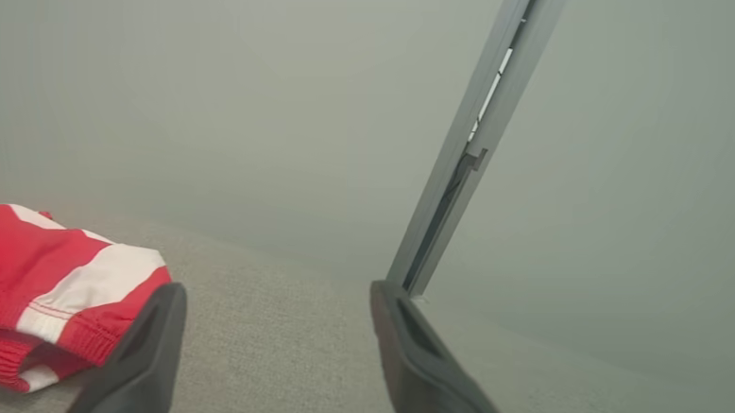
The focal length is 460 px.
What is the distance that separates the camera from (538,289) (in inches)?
31.83

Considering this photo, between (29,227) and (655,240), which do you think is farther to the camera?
(655,240)

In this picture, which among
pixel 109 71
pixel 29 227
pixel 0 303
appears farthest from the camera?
pixel 109 71

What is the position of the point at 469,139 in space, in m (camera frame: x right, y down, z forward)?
(0.147, -0.097, 0.739)

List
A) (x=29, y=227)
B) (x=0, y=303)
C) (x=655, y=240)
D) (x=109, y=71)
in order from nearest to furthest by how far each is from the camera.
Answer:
(x=0, y=303)
(x=29, y=227)
(x=109, y=71)
(x=655, y=240)

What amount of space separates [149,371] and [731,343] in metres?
1.015

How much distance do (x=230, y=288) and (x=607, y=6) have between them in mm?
623

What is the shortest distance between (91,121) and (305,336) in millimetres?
591

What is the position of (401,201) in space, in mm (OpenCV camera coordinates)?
(52, -6, 754)

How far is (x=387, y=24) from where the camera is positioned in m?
0.679

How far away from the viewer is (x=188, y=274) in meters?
0.371

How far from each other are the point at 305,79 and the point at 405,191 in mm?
225

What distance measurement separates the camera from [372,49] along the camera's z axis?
27.07 inches

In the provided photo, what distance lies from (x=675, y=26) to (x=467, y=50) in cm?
26.8

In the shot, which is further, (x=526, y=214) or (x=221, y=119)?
(x=526, y=214)

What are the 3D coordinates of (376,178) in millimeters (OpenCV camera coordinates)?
(12, -42, 741)

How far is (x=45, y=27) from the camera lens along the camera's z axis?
0.666m

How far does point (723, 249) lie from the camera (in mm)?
789

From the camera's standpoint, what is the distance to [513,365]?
1.378 feet

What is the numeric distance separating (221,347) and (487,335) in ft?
0.907

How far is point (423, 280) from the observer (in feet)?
2.636

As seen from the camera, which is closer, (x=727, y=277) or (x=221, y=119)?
(x=221, y=119)

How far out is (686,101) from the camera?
726 millimetres
